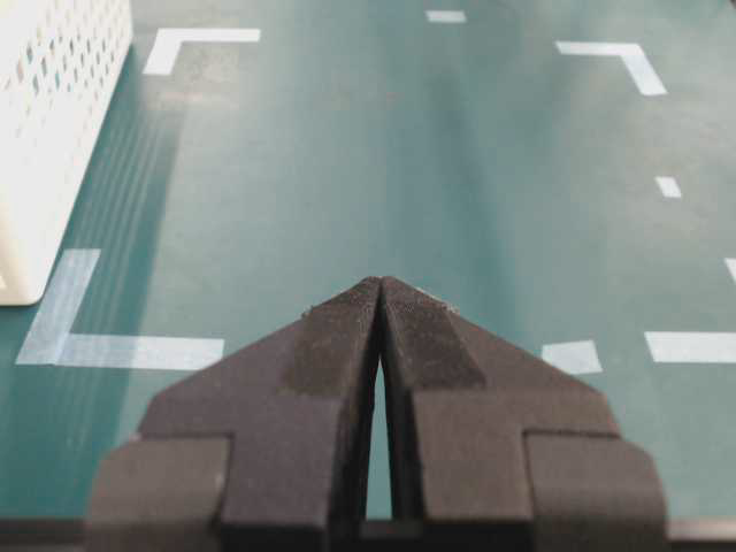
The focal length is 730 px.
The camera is 26 cm above the table.
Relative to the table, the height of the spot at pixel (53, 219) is 2 cm.
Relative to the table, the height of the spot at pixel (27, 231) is 4 cm.
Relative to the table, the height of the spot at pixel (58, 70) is 7 cm.
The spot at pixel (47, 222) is 2 cm above the table.
